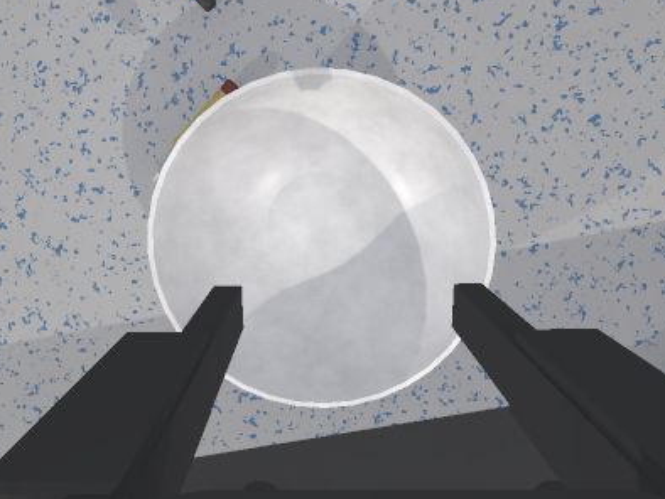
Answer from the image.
[request] Find the depth of pixel column 24, row 110. (Unit: cm) Roughly is fine. Don't use digits.
[reply] twenty-eight centimetres
[request] Identify whichever of pixel column 652, row 179 and pixel column 368, row 103 lies farther from the camera.
[reply] pixel column 652, row 179
[request] From this vantage point, how far off is the bowl at column 323, row 233, in cm? Roughly is fine. Don't use digits.
[reply] thirty centimetres
[request] Check whether pixel column 238, row 110 lies at a greater depth than pixel column 323, row 191.
[reply] no
[request] What is the depth value of pixel column 196, row 268, in cm? Roughly is fine. Don't use digits.
[reply] twenty-seven centimetres
[request] What is the distance between the camera and pixel column 353, row 398, in cm? Roughly is fine. Don't use digits.
[reply] twenty-six centimetres
[request] What's the spatial distance between pixel column 652, row 179 and pixel column 353, row 398, in cm? Roughly is fine. Don't use digits.
[reply] twenty-five centimetres
